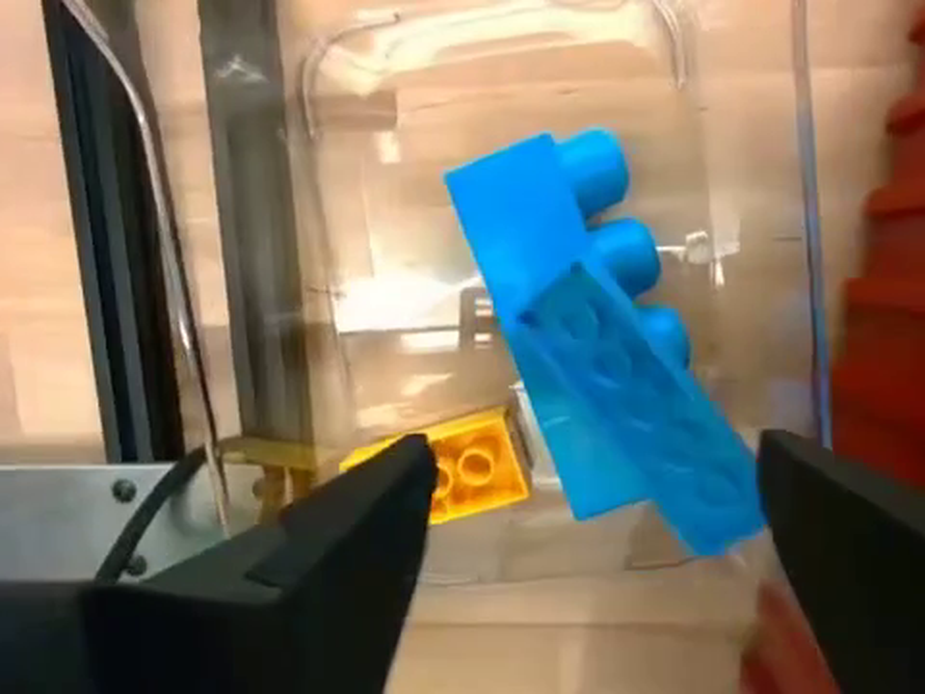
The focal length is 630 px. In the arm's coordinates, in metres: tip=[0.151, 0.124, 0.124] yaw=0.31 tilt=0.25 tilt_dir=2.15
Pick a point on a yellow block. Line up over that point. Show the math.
Yellow block: at (482, 480)
Where the gripper would land: (594, 363)
Offset right in the image ~ -0.041 m
Offset up in the image ~ -0.042 m
Image right, in the arm's axes = (cos(yaw), sin(yaw)) = (cos(0.31), sin(0.31)) = (0.952, 0.305)
Image up, in the arm's axes = (-sin(yaw), cos(yaw)) = (-0.305, 0.952)
Move = offset right * image right + offset up * image up = -0.041 * (0.952, 0.305) + (-0.042) * (-0.305, 0.952) = (-0.026, -0.052) m
New position = tip + move = (0.151, 0.124) + (-0.026, -0.052) = (0.125, 0.072) m
Distance to move = sqrt((-0.026)**2 + (-0.052)**2) = 0.058 m
Lined up before moving (within 0.02 m)? 0.058 >= 0.02, so no
